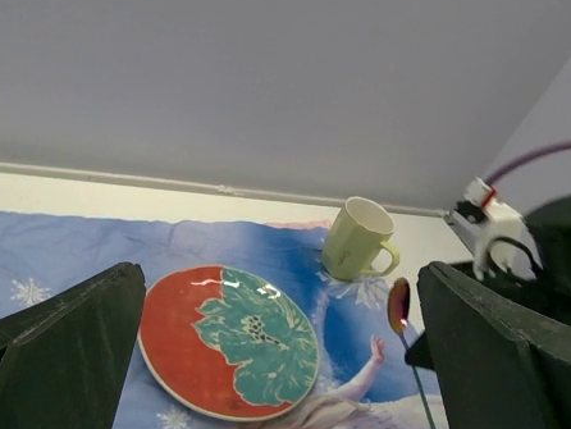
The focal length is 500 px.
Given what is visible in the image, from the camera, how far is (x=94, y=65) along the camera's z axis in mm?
653

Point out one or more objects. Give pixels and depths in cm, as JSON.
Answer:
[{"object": "cup", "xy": [359, 238], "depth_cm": 70.8}, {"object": "spoon", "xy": [400, 306], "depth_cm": 50.7}]

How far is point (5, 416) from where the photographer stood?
0.271 ft

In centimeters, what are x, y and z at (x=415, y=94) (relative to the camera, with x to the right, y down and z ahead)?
(22.4, -20.8, 85.6)

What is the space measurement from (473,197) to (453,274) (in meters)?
0.310

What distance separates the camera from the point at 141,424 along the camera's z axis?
0.469 meters

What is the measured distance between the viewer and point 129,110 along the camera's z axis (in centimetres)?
71.0

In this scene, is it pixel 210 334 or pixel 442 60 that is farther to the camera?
pixel 442 60

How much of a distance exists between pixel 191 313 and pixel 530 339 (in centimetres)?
53.6

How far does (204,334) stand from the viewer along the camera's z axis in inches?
22.60

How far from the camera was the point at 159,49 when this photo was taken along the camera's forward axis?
0.666 m

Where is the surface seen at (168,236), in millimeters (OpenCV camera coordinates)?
(-157, 29, 681)

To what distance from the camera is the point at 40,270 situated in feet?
1.835

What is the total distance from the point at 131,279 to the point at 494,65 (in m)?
0.883

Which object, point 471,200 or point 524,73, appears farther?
point 524,73

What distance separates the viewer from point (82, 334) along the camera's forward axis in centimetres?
11.0

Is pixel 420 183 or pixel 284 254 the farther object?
pixel 420 183

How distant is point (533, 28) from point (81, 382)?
942mm
